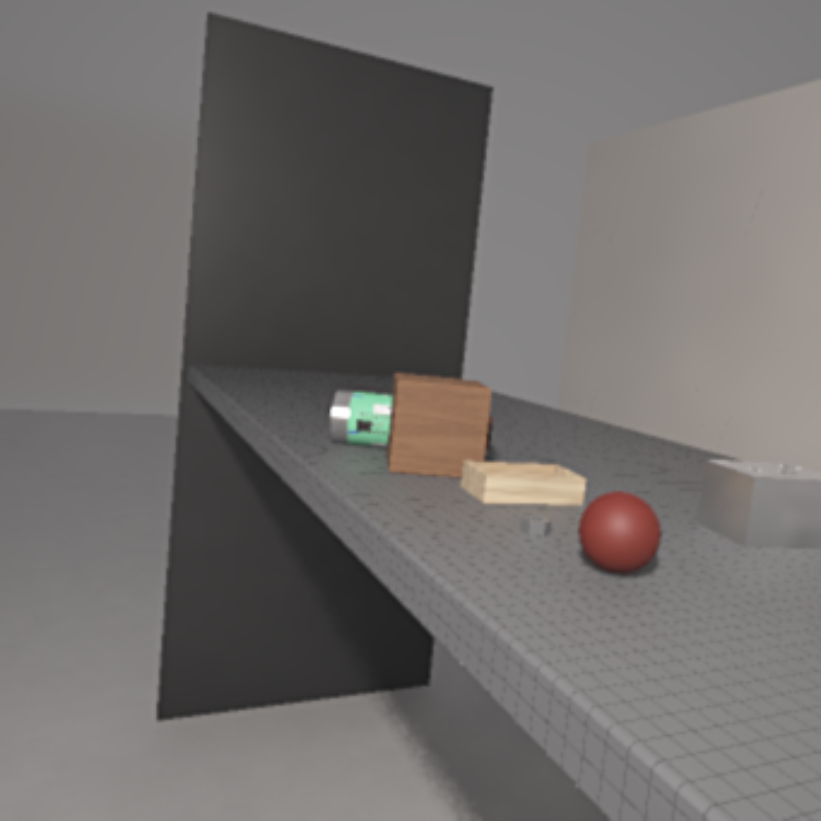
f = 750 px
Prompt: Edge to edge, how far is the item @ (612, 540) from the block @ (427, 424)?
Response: About 19 cm

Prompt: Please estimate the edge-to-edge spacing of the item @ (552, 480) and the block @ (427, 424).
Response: About 2 cm

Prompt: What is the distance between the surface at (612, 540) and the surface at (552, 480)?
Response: About 16 cm

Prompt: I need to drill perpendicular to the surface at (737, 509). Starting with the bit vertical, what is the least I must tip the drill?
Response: About 89 deg

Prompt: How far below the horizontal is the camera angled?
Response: About 7 deg

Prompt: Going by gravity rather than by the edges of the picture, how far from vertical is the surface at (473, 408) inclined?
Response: About 0 deg

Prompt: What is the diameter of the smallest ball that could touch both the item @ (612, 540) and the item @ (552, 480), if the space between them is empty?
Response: About 12 cm

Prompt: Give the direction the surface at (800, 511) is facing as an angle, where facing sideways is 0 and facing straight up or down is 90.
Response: About 0 deg

